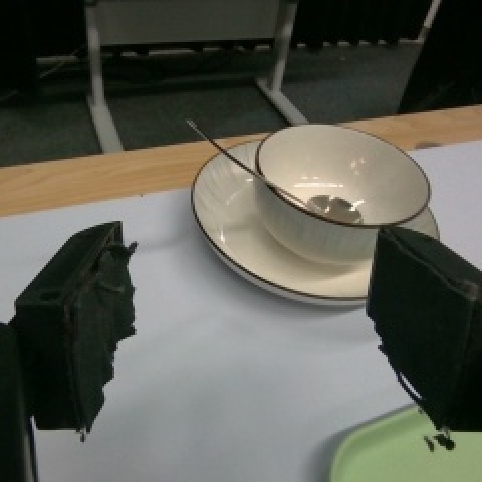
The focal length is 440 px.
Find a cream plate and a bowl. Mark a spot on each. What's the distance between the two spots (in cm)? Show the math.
Cream plate: pixel (296, 278), depth ≈ 29.9 cm
Bowl: pixel (328, 159), depth ≈ 32.7 cm
Gap in the image plane ≈ 9.1 cm
Depth gap = 32.7 − 29.9 = 2.8 cm
Distance = √(gap in the image plane² + depth gap²) = √(9.1² + 2.8²) = 9.5 cm
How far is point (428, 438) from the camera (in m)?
0.223
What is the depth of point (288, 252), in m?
0.319
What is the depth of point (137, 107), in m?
1.712
